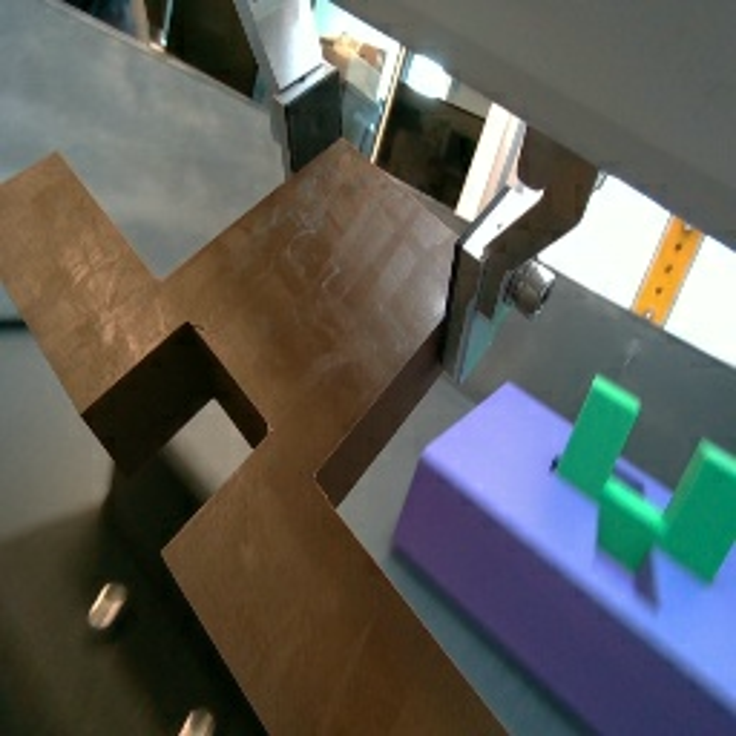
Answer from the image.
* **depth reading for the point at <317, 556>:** 9 cm
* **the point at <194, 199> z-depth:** 43 cm
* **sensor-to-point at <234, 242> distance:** 12 cm
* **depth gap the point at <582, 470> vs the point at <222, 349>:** 20 cm
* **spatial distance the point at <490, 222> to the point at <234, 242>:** 7 cm
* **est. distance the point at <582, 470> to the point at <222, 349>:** 28 cm
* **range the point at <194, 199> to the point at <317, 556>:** 40 cm
